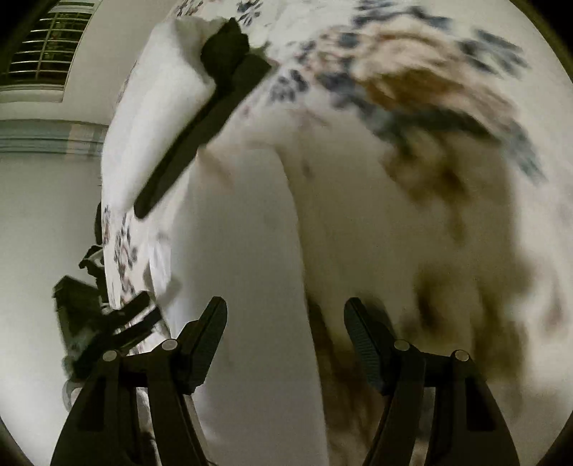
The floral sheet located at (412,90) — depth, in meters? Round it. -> The floral sheet located at (412,90) lies at roughly 0.09 meters from the camera.
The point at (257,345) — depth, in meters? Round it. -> The point at (257,345) lies at roughly 0.16 meters from the camera.
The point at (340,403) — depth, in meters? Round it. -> The point at (340,403) lies at roughly 0.12 meters from the camera.
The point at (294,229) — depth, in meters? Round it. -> The point at (294,229) lies at roughly 0.14 meters from the camera.
